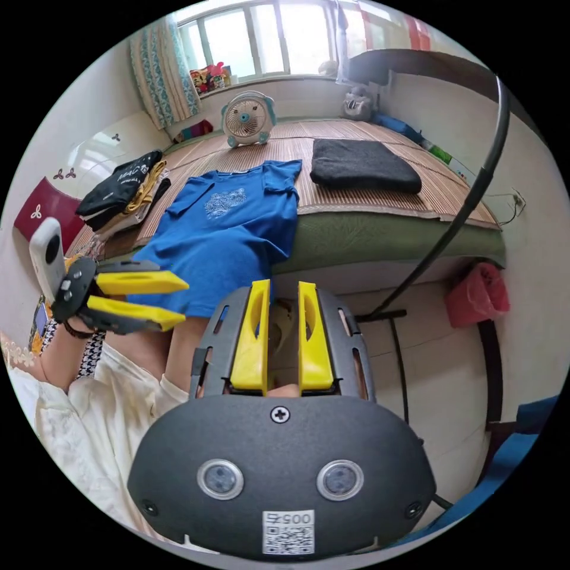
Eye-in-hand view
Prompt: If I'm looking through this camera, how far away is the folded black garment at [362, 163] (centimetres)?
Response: 39.9 centimetres.

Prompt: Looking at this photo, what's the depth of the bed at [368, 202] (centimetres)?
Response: 36.7 centimetres.

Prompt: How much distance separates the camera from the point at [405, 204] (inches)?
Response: 14.1 inches.

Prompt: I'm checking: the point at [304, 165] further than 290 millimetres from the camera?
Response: Yes.

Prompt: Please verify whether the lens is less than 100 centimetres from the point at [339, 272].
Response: Yes.

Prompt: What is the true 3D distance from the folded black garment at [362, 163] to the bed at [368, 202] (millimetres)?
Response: 171 millimetres.

